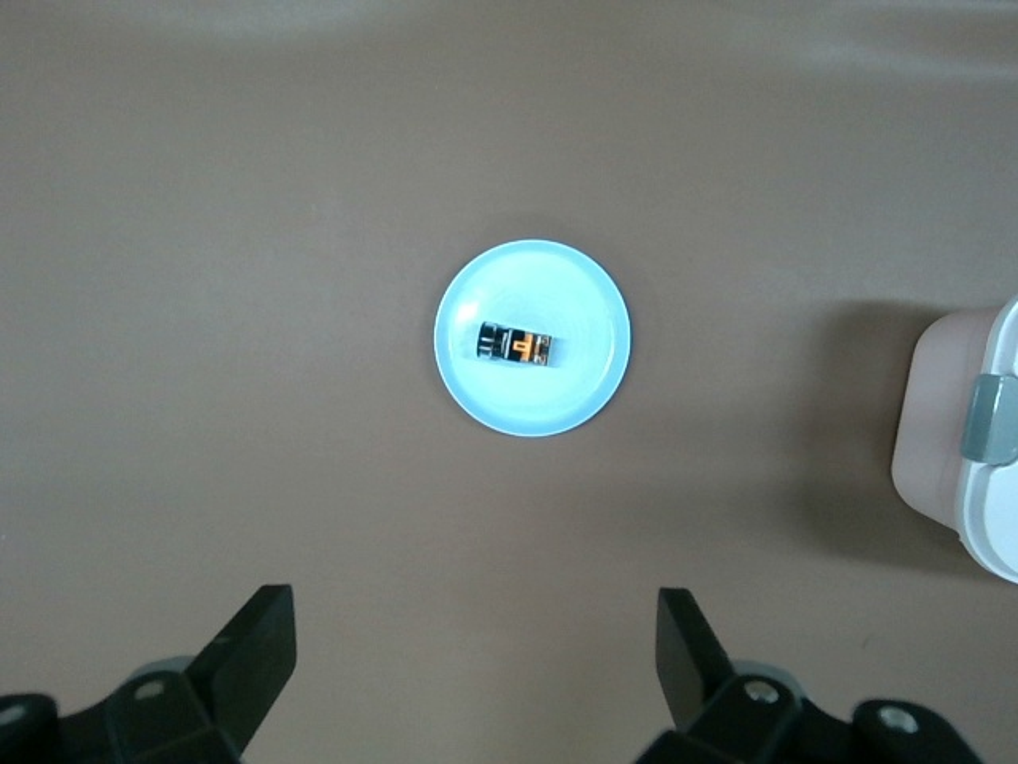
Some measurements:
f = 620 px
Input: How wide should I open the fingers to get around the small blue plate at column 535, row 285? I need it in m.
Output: 0.184 m
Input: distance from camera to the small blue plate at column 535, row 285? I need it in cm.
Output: 59.3 cm
